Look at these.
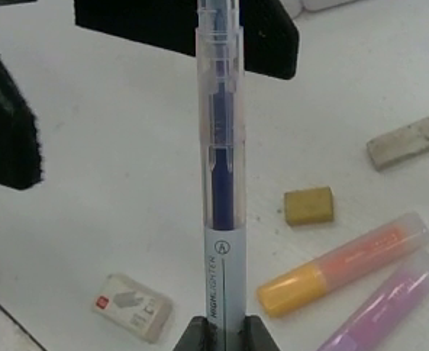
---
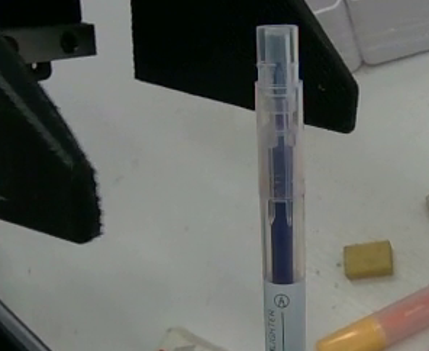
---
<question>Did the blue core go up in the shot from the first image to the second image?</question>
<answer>no</answer>
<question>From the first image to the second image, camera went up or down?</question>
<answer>up</answer>
